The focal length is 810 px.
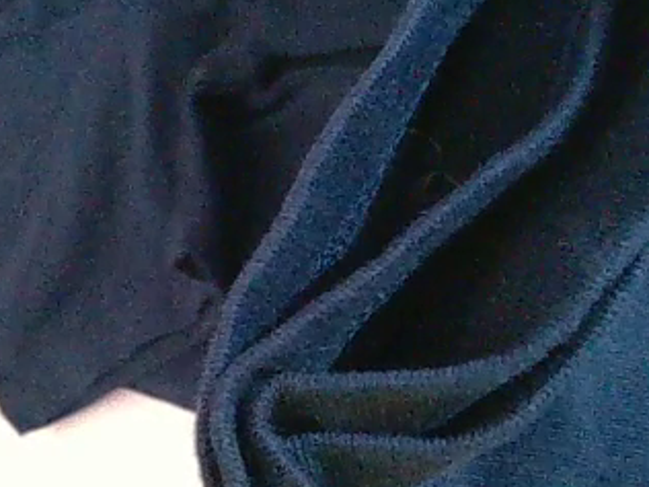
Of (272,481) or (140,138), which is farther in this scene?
(140,138)

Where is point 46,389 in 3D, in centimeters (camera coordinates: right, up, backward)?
(-12.0, -6.3, -33.7)

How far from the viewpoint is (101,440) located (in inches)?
13.18

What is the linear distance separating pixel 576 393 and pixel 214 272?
0.115 meters

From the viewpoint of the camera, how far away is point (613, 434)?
19.0cm

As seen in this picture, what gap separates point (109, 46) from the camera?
0.297 m

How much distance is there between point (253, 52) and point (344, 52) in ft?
0.112

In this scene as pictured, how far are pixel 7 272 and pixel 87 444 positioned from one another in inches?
3.25

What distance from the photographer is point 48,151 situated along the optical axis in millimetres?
322

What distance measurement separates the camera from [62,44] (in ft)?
1.045

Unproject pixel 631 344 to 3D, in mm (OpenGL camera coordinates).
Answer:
(70, -23, -191)

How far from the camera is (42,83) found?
328 mm

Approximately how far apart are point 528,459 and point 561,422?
12 millimetres

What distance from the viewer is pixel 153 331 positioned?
301 millimetres

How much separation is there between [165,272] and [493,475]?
0.487 feet

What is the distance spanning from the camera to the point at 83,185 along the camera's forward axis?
0.304 metres

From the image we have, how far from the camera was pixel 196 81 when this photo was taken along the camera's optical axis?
26.8 centimetres

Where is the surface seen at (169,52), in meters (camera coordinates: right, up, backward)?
(-0.056, 0.068, -0.288)

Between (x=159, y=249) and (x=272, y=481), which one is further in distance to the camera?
(x=159, y=249)
